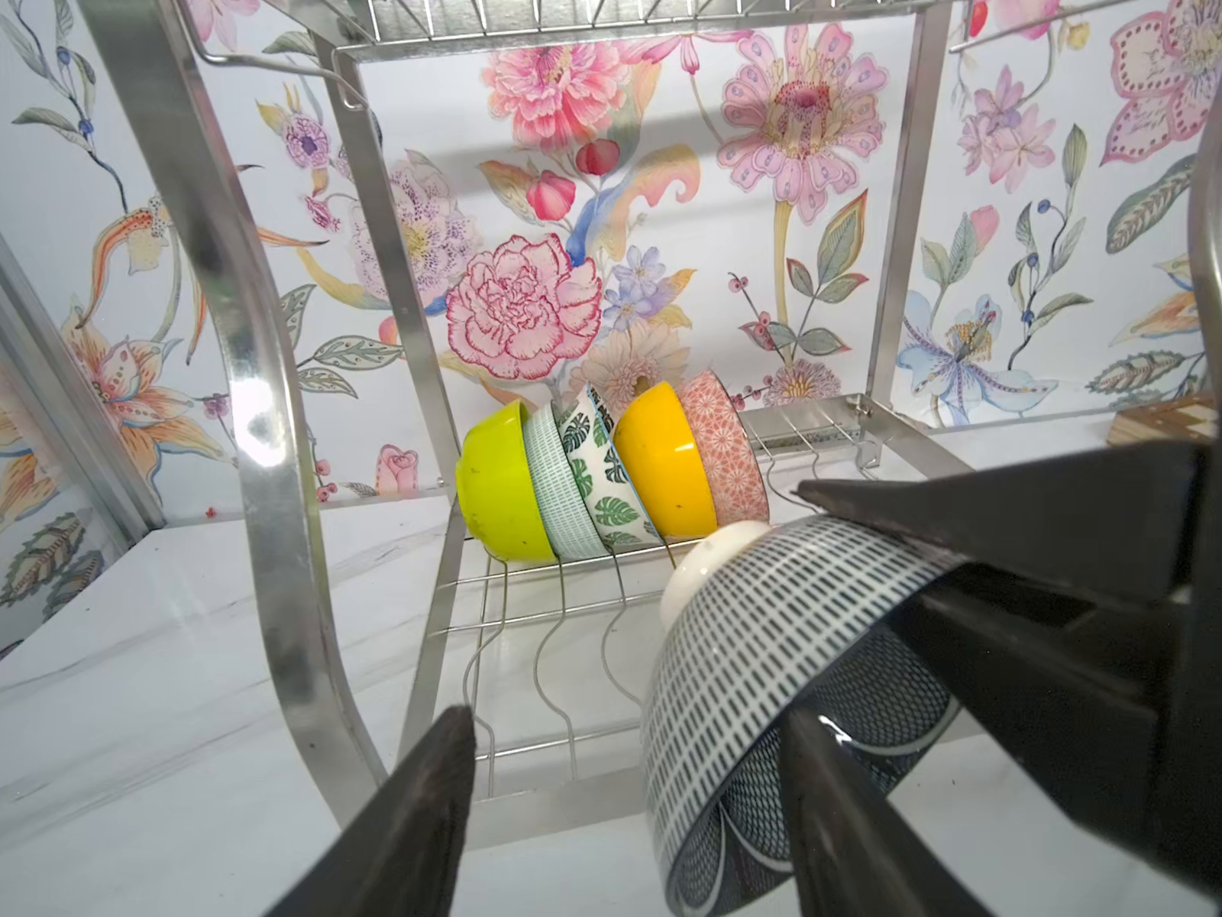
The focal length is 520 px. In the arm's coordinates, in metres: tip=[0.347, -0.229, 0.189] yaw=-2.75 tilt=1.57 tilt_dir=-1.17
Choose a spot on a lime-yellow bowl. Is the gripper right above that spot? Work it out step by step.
Lime-yellow bowl: at (493, 472)
Where the gripper would land: (632, 832)
Offset right in the image ≈ -0.085 m
Offset up in the image ≈ 0.219 m
Image right, in the arm's axes = (cos(yaw), sin(yaw)) = (cos(-2.75), sin(-2.75)) = (-0.924, -0.382)
Image up, in the arm's axes = (-sin(yaw), cos(yaw)) = (0.382, -0.924)
Move = offset right × image right + offset up × image up = -0.085 × (-0.924, -0.382) + 0.219 × (0.382, -0.924) = (0.162, -0.170) m
Goal = tip + move = (0.347, -0.229) + (0.162, -0.170) = (0.509, -0.399) m
Length of the move = √(0.162² + (-0.170)²) = 0.235 m
Lined up (within 0.02 m)? 0.235 ≥ 0.02, so no
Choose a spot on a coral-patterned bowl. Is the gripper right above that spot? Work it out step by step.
Coral-patterned bowl: at (738, 491)
Where the gripper would land: (632, 832)
Offset right in the image ≈ 0.068 m
Offset up in the image ≈ 0.222 m
Image right, in the arm's axes = (cos(yaw), sin(yaw)) = (cos(-2.75), sin(-2.75)) = (-0.924, -0.382)
Image up, in the arm's axes = (-sin(yaw), cos(yaw)) = (0.382, -0.924)
Move = offset right × image right + offset up × image up = 0.068 × (-0.924, -0.382) + 0.222 × (0.382, -0.924) = (0.022, -0.231) m
Goal = tip + move = (0.347, -0.229) + (0.022, -0.231) = (0.369, -0.460) m
Length of the move = √(0.022² + (-0.231)²) = 0.232 m
Lined up (within 0.02 m)? 0.232 ≥ 0.02, so no
